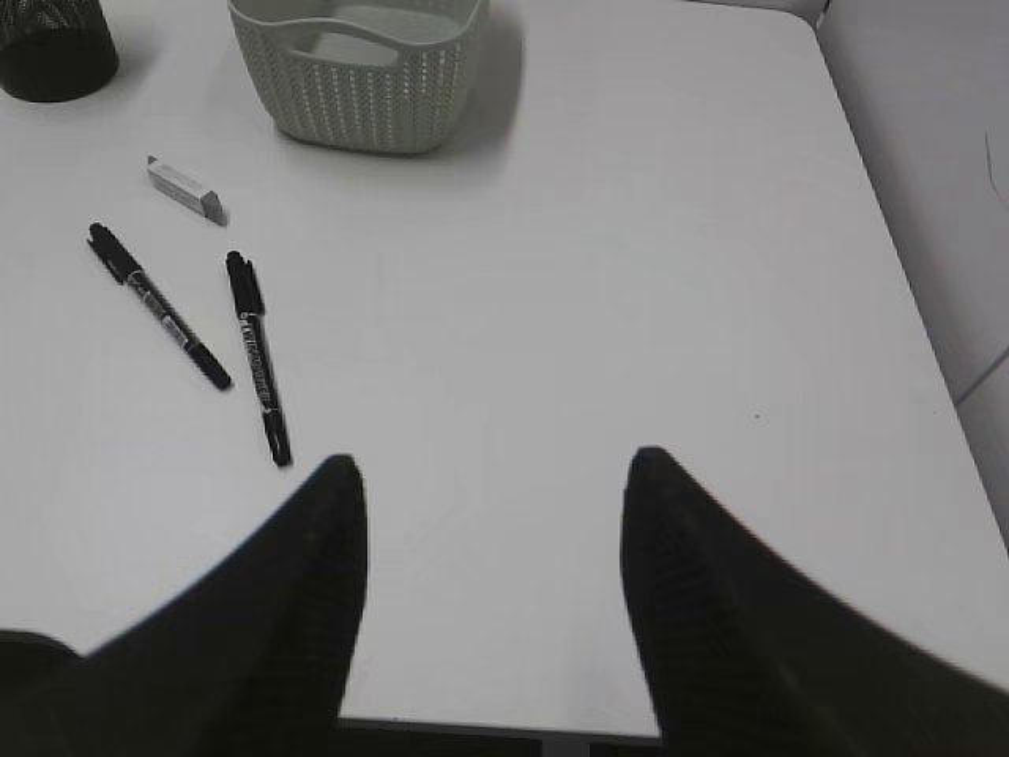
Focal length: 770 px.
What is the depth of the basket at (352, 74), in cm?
46.5
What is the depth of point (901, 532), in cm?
37.4
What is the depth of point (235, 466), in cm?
36.5
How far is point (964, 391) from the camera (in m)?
0.44
